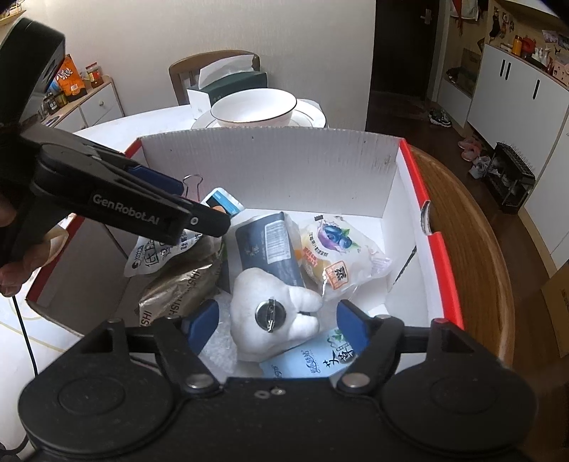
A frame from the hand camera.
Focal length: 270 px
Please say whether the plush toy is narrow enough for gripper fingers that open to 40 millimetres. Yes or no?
No.
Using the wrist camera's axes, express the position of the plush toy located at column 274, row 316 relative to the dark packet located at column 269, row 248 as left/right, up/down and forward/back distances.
4 millimetres to the right, 39 millimetres down, 44 millimetres back.
